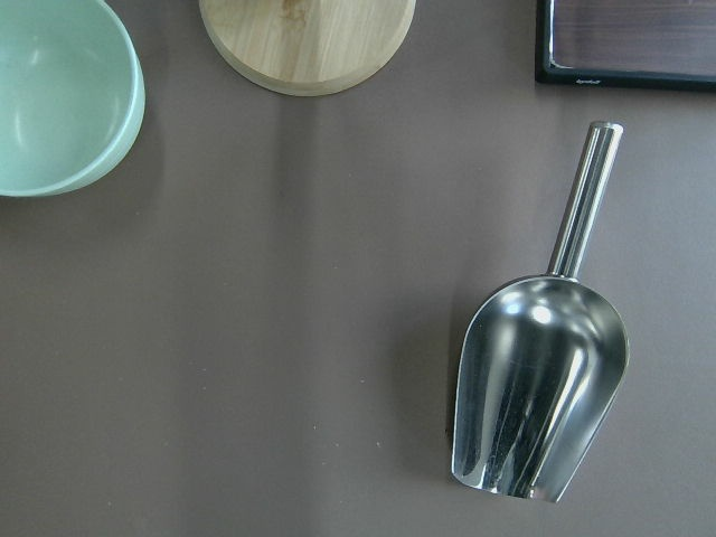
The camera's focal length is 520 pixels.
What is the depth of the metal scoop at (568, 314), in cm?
30.0
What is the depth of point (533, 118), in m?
0.36
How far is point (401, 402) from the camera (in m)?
0.34
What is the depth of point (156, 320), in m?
0.35
